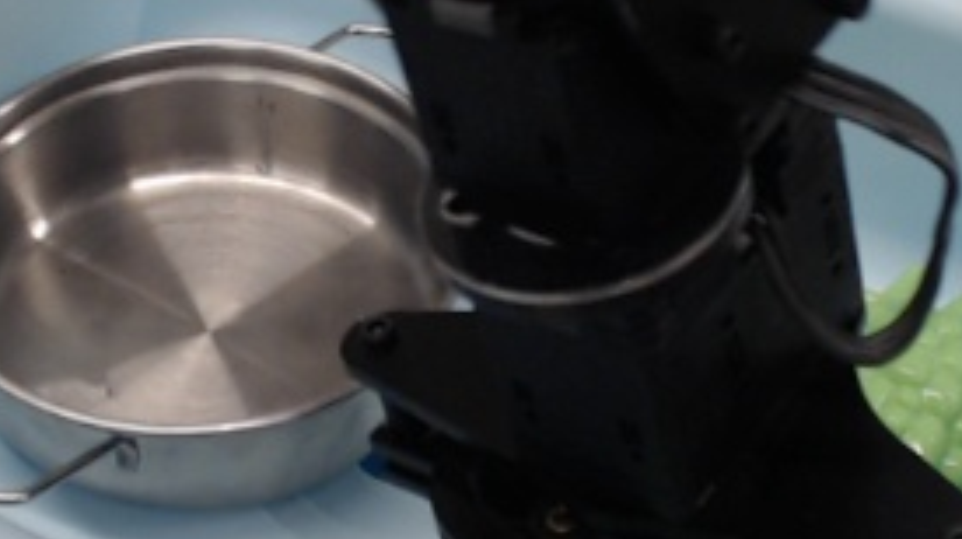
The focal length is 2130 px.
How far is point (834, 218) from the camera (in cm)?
27.7
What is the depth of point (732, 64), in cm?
23.0
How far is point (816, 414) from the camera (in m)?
0.278
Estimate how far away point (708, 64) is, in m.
0.226
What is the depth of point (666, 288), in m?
0.241
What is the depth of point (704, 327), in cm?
25.7
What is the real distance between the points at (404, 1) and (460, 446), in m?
0.091
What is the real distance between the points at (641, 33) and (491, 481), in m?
0.103
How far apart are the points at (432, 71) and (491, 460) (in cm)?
8.0
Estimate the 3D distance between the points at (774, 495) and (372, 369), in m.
0.064
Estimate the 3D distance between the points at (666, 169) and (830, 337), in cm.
5.7
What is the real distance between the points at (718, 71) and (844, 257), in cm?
6.3
